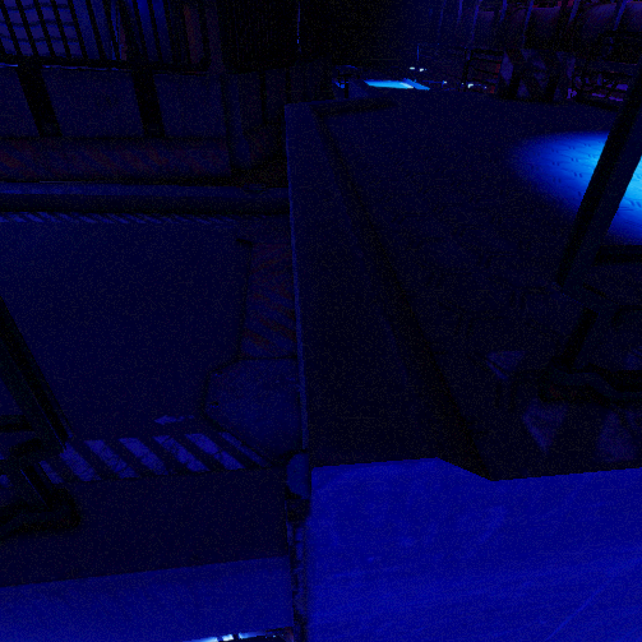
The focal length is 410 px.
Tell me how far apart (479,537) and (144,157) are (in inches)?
198

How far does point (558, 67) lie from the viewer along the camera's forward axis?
8766mm

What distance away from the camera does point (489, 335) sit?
162 cm

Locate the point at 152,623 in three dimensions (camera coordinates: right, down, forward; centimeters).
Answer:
(-66, 119, 157)

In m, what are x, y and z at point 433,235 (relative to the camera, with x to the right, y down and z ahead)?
(0.69, -0.51, 2.48)

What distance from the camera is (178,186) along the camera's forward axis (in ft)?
15.3

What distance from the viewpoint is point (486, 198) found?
3.12 meters

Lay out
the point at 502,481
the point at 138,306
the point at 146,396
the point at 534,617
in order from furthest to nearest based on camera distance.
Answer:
1. the point at 138,306
2. the point at 146,396
3. the point at 534,617
4. the point at 502,481

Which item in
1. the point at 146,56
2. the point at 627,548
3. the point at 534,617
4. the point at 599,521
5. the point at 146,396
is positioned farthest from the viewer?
the point at 146,56

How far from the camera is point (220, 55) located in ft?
30.2

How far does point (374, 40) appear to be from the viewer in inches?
992

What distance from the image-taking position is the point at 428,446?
1.01 metres

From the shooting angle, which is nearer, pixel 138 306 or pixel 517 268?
pixel 517 268

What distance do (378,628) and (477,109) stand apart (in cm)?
804

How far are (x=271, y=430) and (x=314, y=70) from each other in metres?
7.48

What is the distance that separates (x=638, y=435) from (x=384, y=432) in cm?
84

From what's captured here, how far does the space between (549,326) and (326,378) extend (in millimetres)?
1081

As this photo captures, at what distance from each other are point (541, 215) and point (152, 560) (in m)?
3.04

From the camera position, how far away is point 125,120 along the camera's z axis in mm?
4695

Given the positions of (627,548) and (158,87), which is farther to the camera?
(158,87)

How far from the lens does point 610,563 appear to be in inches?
57.5

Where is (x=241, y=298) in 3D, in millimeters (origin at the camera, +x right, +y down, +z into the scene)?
(-566, -153, 3064)

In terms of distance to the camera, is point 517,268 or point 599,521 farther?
point 517,268
